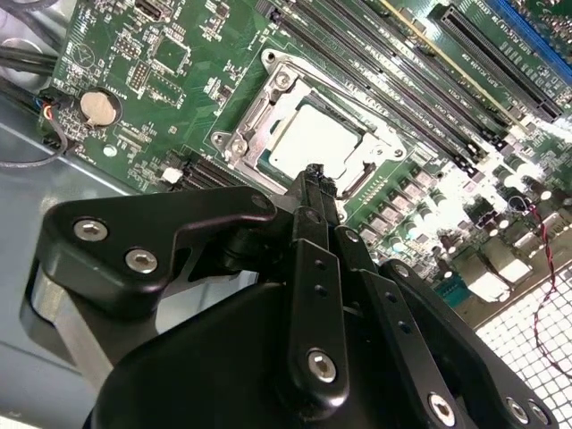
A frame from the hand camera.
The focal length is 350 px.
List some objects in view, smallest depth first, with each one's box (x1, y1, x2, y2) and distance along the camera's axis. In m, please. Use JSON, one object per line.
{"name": "red wire", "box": [529, 206, 572, 380], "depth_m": 0.197}
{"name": "black cable", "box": [0, 0, 62, 52], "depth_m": 0.197}
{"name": "green motherboard", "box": [51, 0, 572, 278], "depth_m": 0.202}
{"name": "black cable", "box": [0, 105, 69, 169], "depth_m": 0.203}
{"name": "black cable", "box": [0, 55, 54, 76], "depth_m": 0.204}
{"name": "black cable", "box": [0, 46, 57, 65], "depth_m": 0.204}
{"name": "black cable", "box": [0, 91, 38, 116], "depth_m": 0.222}

